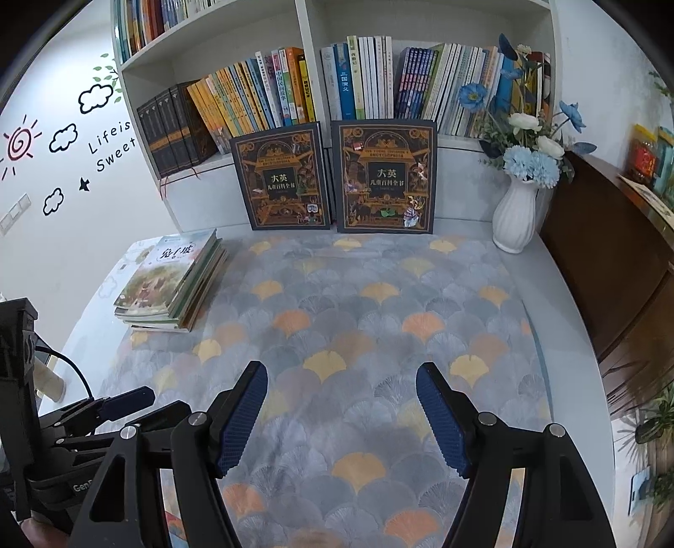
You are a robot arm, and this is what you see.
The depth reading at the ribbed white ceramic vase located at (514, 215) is 15.4 in.
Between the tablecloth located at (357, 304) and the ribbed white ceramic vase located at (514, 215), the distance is 13.6 in.
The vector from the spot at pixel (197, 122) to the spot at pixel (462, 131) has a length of 24.4 in.
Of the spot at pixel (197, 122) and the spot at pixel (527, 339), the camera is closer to the spot at pixel (527, 339).
